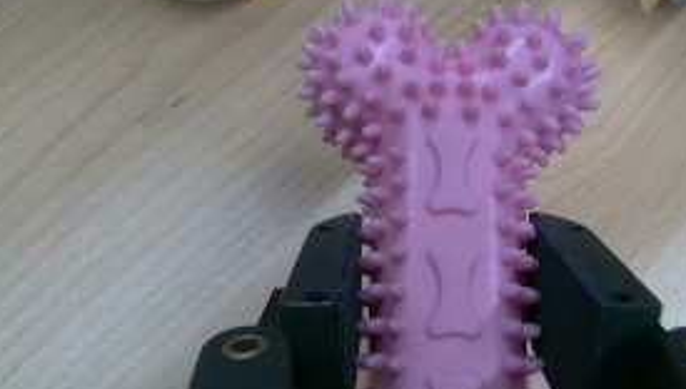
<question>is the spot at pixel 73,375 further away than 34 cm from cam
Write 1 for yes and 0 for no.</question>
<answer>0</answer>
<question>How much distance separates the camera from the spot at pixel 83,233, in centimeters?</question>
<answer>18 cm.</answer>
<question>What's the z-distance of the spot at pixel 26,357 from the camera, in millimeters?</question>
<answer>166 mm.</answer>
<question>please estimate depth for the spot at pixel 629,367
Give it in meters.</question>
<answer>0.07 m.</answer>
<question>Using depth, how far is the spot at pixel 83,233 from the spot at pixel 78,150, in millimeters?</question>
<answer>29 mm.</answer>
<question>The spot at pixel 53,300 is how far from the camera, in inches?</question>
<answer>7 in.</answer>
